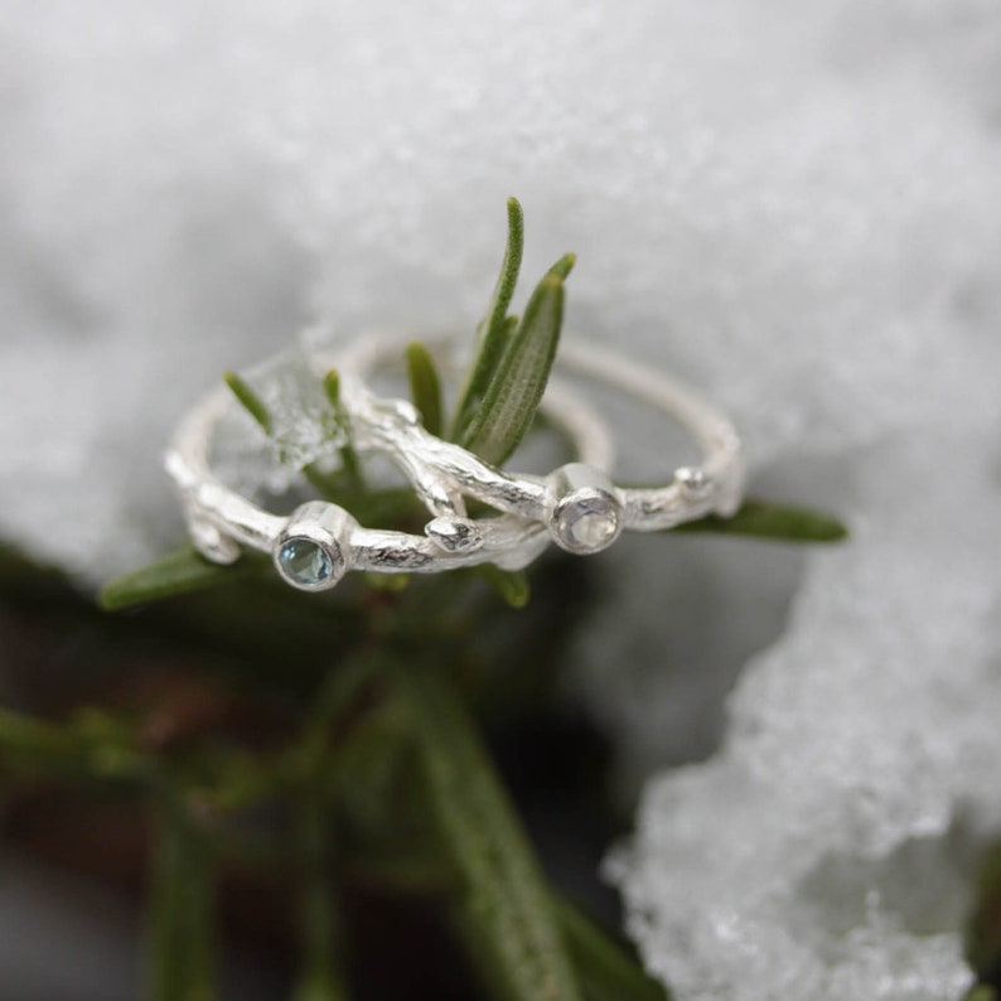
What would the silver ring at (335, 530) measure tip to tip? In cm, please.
A ruler laid along the silver ring at (335, 530) would read about 2.0 cm.

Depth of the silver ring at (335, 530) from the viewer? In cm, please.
The photo places the silver ring at (335, 530) at a depth of 8.0 cm.

